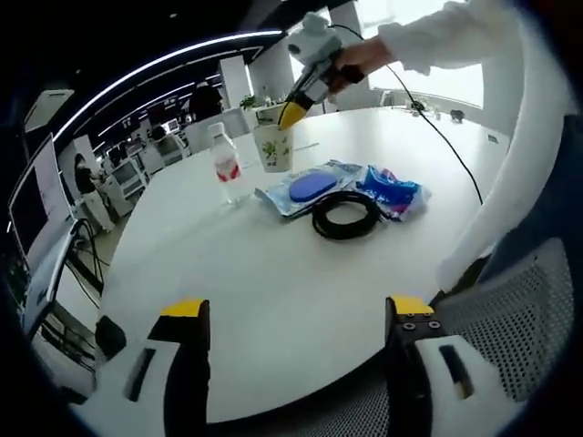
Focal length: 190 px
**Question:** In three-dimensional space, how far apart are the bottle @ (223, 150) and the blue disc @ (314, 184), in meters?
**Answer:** about 0.192 meters

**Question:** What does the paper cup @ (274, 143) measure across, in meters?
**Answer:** about 0.057 meters

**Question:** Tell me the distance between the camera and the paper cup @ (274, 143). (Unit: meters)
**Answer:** about 0.290 meters

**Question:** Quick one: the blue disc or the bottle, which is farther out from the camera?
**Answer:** the blue disc

